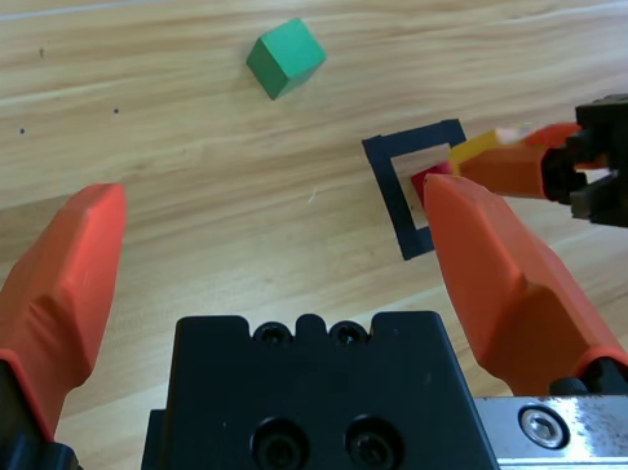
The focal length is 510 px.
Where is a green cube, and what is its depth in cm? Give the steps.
Pixel: (287, 54)
Edge pixels: (257, 77), (313, 37)
Span in the image = sqrt((313 - 257)^2 + (77 - 37)^2) = 69 px
Actual span: about 5.3 cm
Distance from the camera = focal length * actual span / span in the image = 510 * 5.3 / 69 = 39.2 cm
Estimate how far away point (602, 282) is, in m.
0.446
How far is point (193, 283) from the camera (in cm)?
35.7
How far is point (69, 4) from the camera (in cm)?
39.2
